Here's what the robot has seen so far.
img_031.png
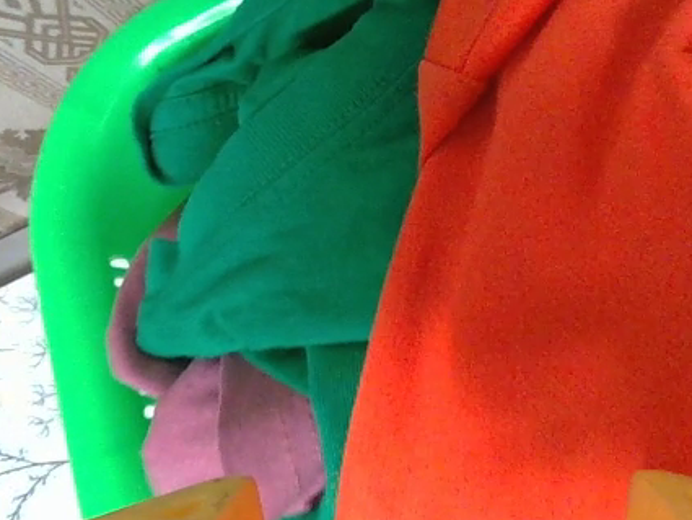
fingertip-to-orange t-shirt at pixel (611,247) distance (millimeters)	54
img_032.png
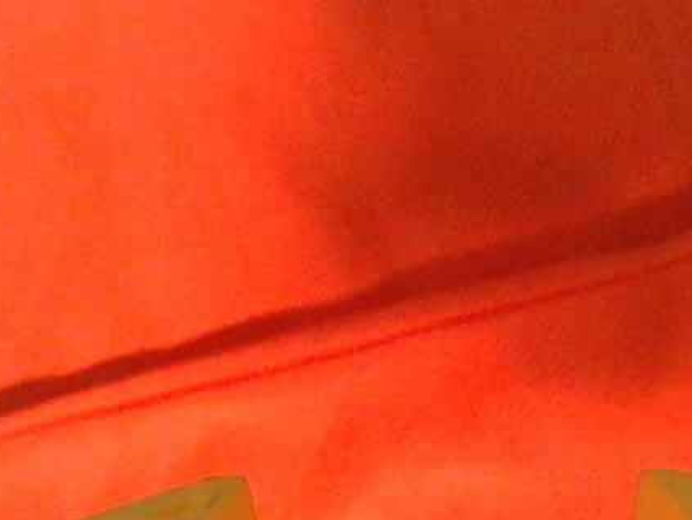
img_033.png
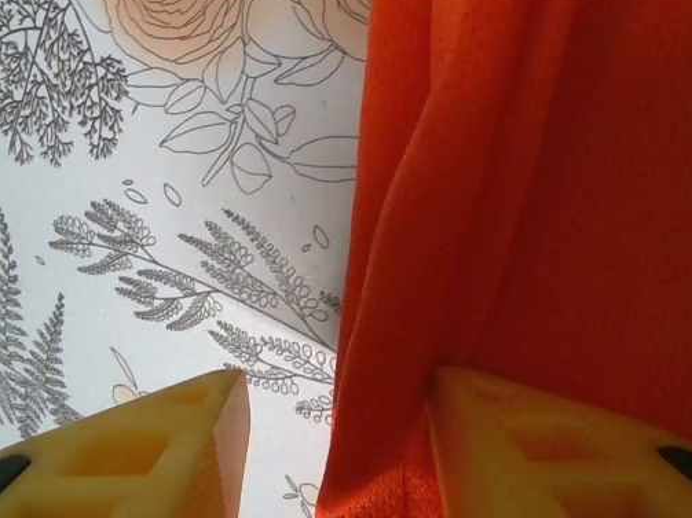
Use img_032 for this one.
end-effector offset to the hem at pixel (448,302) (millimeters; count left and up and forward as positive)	(-2, +1, +59)
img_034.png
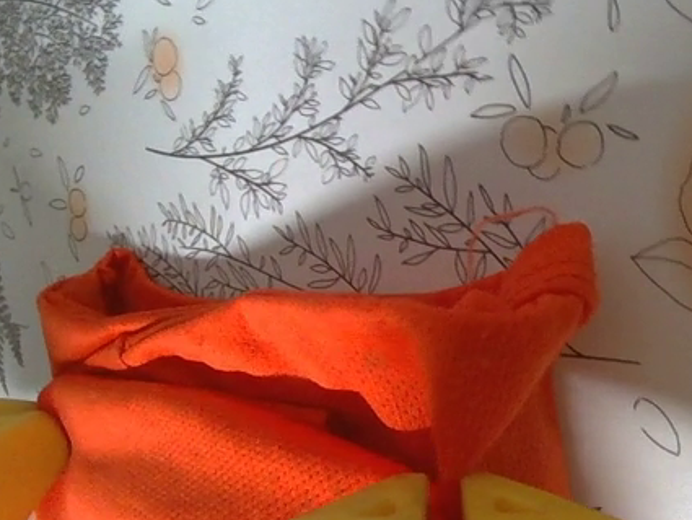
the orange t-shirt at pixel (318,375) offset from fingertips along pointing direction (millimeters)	33
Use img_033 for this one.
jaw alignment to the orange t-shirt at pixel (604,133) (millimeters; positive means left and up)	(-39, +46)
